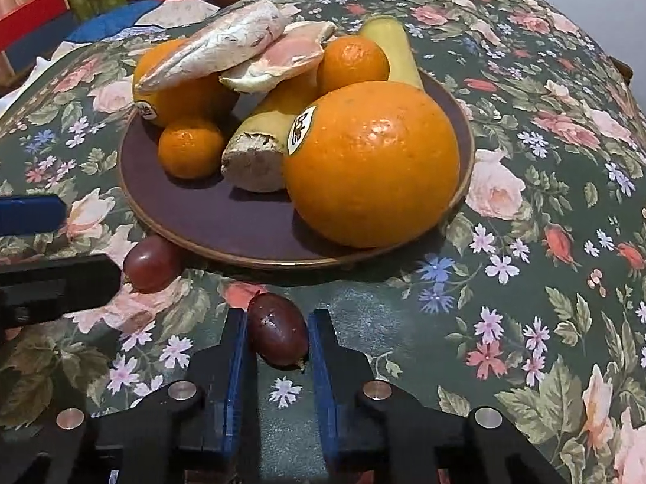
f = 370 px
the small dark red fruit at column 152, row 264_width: 2.5 cm
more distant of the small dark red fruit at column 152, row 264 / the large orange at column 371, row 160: The small dark red fruit
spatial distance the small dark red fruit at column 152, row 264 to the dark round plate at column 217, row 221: 3.7 cm
